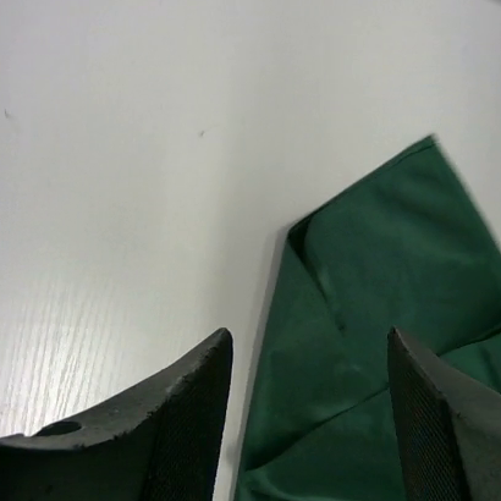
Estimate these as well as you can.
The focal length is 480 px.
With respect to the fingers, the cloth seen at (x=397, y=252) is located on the right.
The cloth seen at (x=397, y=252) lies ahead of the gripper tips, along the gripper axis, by 19.3 centimetres.
